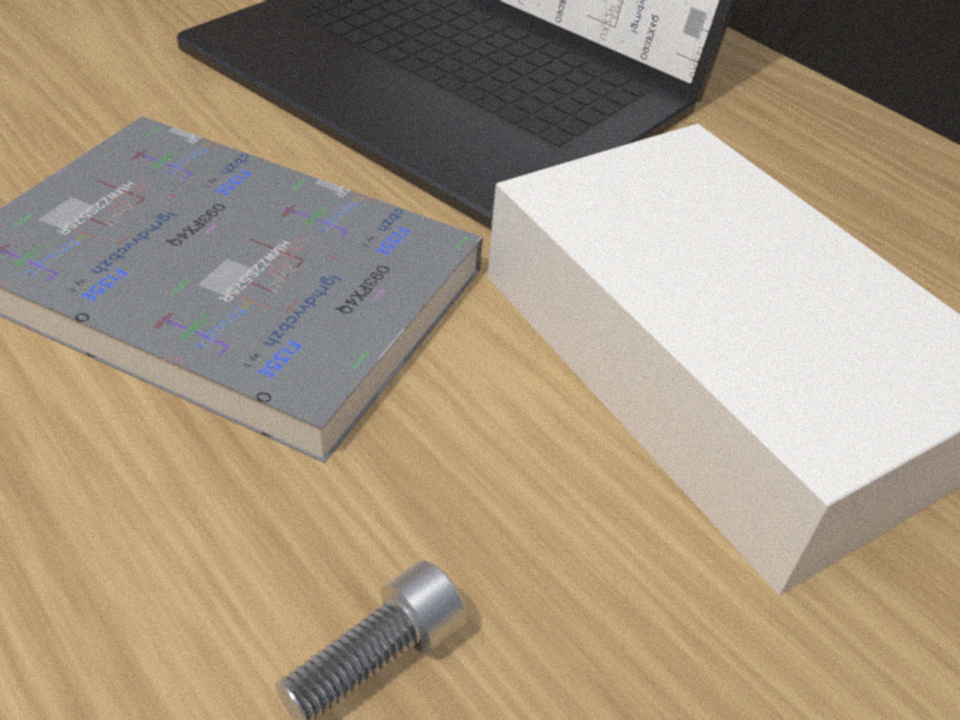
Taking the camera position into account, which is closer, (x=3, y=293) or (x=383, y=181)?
(x=3, y=293)

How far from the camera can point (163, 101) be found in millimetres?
644

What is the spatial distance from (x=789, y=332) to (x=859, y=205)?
237 mm

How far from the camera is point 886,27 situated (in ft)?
7.573

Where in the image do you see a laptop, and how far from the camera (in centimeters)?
[472,79], 66.8 centimeters

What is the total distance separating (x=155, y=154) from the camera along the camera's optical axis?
0.555 m

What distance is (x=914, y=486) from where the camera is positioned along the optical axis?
0.400 metres

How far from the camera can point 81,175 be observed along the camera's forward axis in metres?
0.535

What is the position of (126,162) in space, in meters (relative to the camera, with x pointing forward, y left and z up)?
(0.547, 0.206, 0.115)

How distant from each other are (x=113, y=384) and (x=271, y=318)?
83 millimetres

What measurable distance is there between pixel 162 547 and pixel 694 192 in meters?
0.313

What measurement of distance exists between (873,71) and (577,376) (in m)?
1.975

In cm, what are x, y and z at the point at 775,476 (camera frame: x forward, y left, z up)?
(37.2, -11.7, -4.6)

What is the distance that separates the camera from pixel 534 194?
1.579ft

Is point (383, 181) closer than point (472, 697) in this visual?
No

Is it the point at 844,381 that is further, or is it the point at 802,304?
the point at 802,304

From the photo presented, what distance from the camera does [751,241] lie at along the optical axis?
0.465m

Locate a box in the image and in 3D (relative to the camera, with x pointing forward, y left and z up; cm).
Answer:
(739, 343), at (41.1, -11.4, 0.7)

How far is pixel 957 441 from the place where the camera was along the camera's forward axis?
39.0 centimetres
